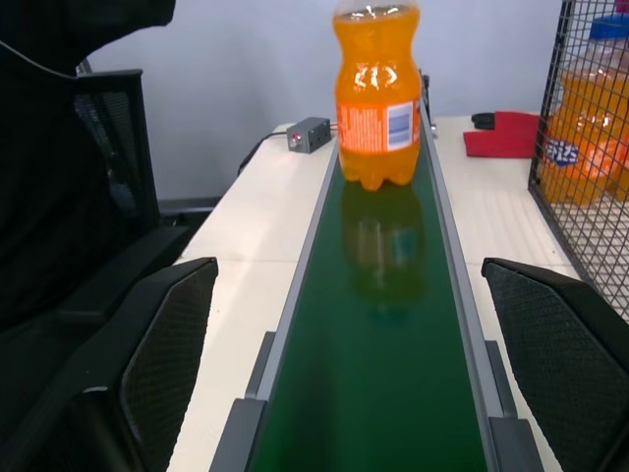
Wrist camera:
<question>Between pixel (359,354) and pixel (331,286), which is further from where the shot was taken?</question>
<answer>Pixel (331,286).</answer>
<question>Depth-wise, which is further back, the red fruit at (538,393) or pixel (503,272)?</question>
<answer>Not found.</answer>
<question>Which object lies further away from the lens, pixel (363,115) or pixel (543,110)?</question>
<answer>Pixel (543,110).</answer>
